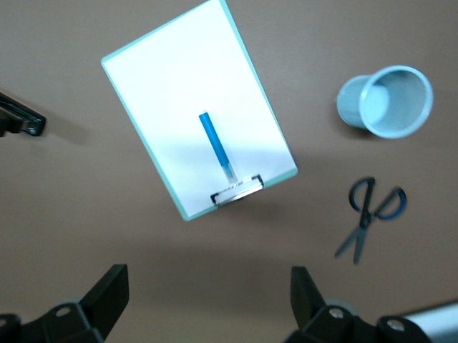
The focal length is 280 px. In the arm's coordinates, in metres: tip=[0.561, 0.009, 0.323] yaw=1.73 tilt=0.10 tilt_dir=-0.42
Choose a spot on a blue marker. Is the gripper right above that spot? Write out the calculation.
Blue marker: pixel (218, 149)
Where the gripper would land: (232, 170)
Gap right in the image ≈ -0.022 m
Gap up in the image ≈ 0.038 m
Image right, in the arm's axes = (cos(yaw), sin(yaw)) = (cos(1.73), sin(1.73)) = (-0.159, 0.987)
Image up, in the arm's axes = (-sin(yaw), cos(yaw)) = (-0.987, -0.159)
Move = gap right × image right + gap up × image up = -0.022 × (-0.159, 0.987) + 0.038 × (-0.987, -0.159) = (-0.034, -0.028) m
Goal = tip + move = (0.561, 0.009) + (-0.034, -0.028) = (0.527, -0.019) m
Length of the move = √((-0.034)² + (-0.028)²) = 0.044 m
Lined up (within 0.02 m)? 0.044 ≥ 0.02, so no
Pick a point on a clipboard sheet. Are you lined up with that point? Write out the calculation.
Clipboard sheet: pixel (189, 68)
Where the gripper would land: (232, 170)
Gap right in the image ≈ -0.067 m
Gap up in the image ≈ 0.170 m
Image right, in the arm's axes = (cos(yaw), sin(yaw)) = (cos(1.73), sin(1.73)) = (-0.159, 0.987)
Image up, in the arm's axes = (-sin(yaw), cos(yaw)) = (-0.987, -0.159)
Move = gap right × image right + gap up × image up = -0.067 × (-0.159, 0.987) + 0.170 × (-0.987, -0.159) = (-0.157, -0.093) m
Goal = tip + move = (0.561, 0.009) + (-0.157, -0.093) = (0.404, -0.084) m
Length of the move = √((-0.157)² + (-0.093)²) = 0.182 m
Lined up (within 0.02 m)? 0.182 ≥ 0.02, so no
